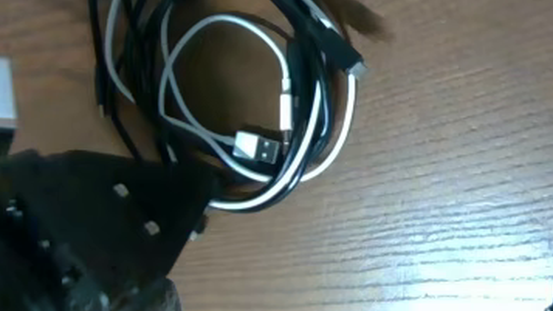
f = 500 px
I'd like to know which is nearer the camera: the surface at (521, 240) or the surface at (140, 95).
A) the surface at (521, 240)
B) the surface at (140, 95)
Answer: A
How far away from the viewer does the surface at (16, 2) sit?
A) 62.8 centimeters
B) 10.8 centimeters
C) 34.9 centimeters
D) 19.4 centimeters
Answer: C
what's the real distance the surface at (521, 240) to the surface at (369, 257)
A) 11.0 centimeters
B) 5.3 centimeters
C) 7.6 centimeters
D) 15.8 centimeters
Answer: C
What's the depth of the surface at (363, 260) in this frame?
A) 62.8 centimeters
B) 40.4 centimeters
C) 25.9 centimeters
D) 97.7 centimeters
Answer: C
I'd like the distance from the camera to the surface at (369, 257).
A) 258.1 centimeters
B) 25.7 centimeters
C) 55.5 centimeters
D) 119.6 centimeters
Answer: B
